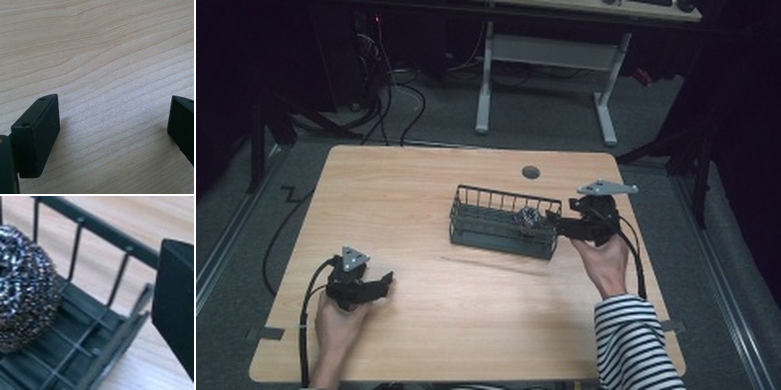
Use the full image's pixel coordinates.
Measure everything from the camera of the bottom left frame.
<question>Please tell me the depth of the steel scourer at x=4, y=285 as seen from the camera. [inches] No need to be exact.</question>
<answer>Looks like 7 inches.</answer>
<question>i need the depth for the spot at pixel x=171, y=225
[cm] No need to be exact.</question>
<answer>About 33 centimetres.</answer>
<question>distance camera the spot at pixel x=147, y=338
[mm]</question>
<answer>275 millimetres, roughly.</answer>
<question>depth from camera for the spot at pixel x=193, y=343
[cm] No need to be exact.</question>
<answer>9 centimetres or so.</answer>
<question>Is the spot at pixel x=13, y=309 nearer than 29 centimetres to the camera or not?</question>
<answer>Yes</answer>
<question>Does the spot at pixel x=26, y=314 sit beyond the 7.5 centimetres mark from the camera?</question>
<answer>Yes</answer>
